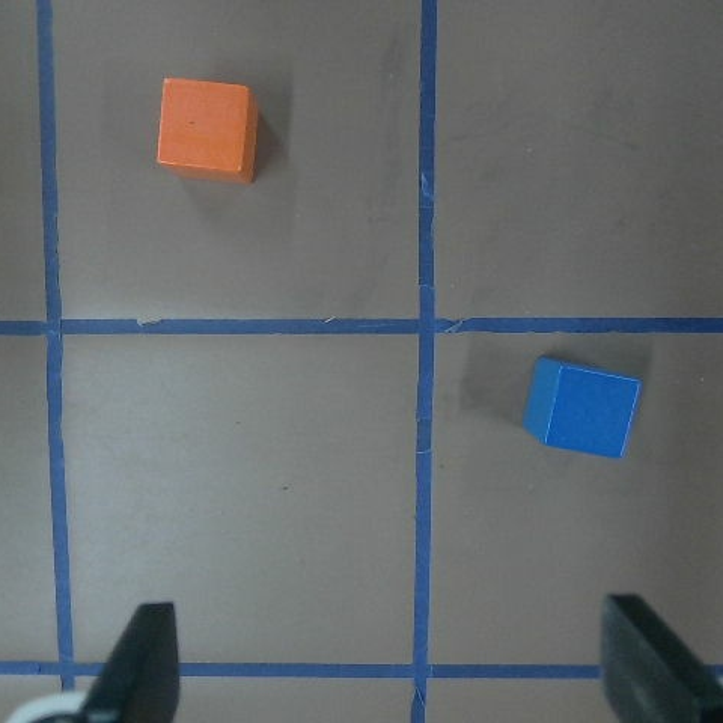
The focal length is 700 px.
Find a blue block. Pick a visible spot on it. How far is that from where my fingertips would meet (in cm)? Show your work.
Where the fingertips would meet: pixel (384, 613), depth ~ 16.0 cm
Blue block: pixel (582, 408), depth ~ 41.5 cm
Ahead = object depth - fingertip depth = 41.5 - 16.0 = 25.5 cm
Right of the fingertips ~ 13.6 cm
Down from the fingertips ~ -3.0 cm
Straight-line distance = sqrt(ahead**2 + right**2 + down**2) = sqrt(25.5**2 + 13.6**2 + (-3.0)**2) = 29.1 cm
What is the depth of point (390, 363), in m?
0.462
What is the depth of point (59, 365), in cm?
46.4
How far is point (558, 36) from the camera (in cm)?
43.9
